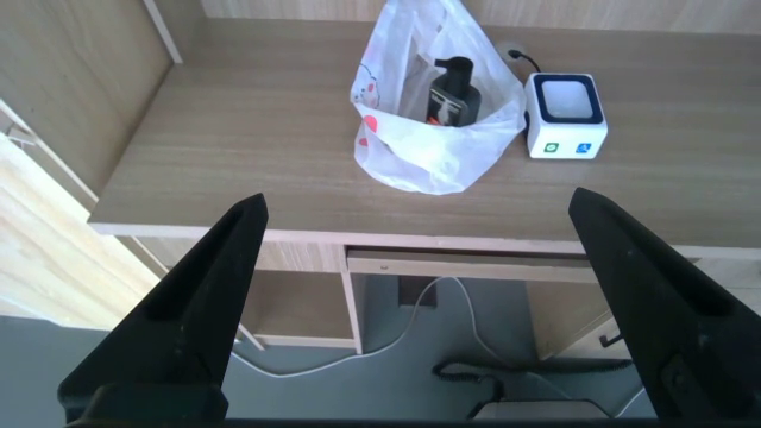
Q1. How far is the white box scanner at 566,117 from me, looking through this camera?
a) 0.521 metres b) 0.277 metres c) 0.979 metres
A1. a) 0.521 metres

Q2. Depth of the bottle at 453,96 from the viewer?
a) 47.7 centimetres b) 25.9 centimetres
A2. a) 47.7 centimetres

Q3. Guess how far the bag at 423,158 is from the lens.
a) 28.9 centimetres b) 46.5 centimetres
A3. b) 46.5 centimetres

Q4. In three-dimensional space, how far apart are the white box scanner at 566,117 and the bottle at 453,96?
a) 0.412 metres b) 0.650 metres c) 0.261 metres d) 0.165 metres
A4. d) 0.165 metres

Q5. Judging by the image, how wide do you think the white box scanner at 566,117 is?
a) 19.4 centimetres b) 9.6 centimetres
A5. b) 9.6 centimetres

